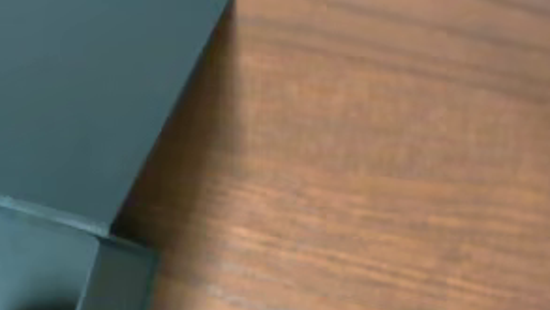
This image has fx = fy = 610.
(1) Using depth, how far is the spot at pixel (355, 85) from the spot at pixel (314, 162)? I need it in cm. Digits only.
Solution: 5.0
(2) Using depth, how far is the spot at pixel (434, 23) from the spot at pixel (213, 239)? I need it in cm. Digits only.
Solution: 17.3
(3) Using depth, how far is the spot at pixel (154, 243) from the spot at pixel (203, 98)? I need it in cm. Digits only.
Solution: 9.0
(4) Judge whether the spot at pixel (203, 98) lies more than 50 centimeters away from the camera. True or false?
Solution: false
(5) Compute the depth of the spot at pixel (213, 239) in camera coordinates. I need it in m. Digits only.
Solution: 0.340
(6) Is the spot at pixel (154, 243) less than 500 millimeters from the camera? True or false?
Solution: true
